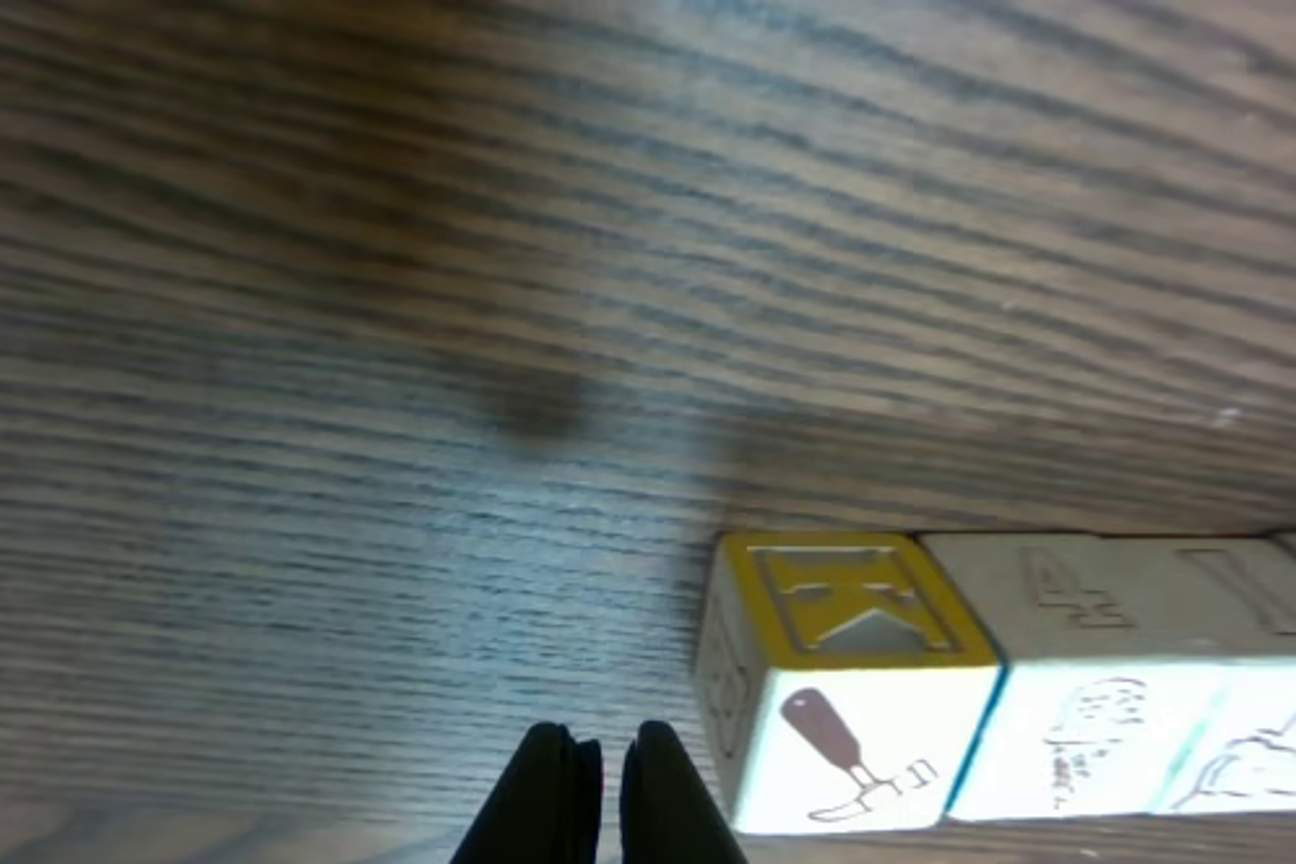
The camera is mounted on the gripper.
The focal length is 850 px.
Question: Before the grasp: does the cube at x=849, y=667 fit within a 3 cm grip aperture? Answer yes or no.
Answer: no

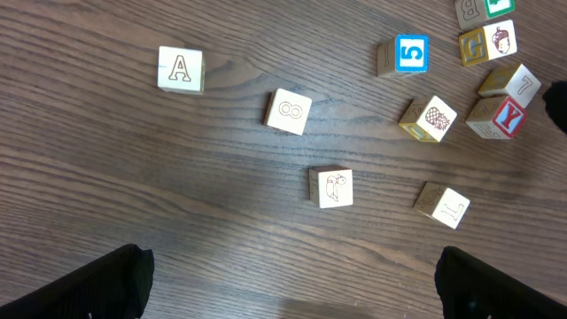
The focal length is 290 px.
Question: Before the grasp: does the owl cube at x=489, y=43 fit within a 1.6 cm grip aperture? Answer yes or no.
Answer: no

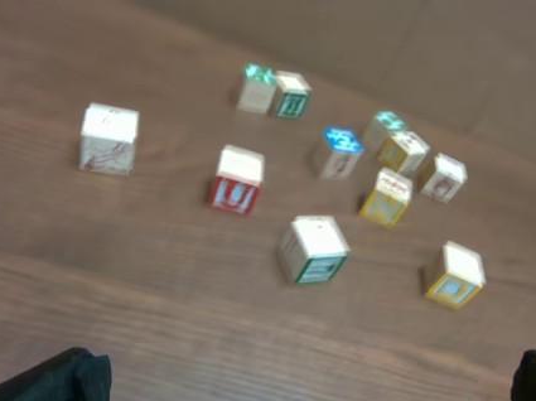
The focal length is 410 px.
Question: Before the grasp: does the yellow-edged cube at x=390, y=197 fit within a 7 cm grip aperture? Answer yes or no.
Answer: yes

